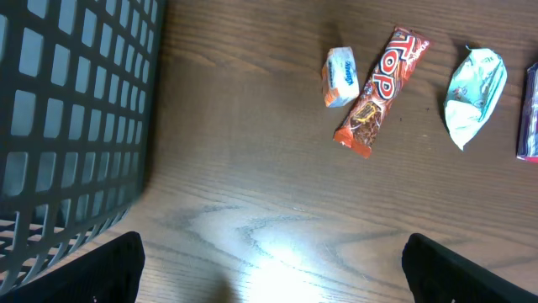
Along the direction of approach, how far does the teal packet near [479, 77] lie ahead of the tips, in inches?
10.0
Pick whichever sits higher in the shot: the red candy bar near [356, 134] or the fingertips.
the red candy bar near [356, 134]
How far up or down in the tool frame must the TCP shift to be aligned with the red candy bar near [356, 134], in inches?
2.3 down
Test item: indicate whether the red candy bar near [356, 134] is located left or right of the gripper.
right
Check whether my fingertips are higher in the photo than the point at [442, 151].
no
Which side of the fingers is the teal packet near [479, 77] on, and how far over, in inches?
9.6 to the right
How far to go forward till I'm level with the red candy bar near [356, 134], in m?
0.245
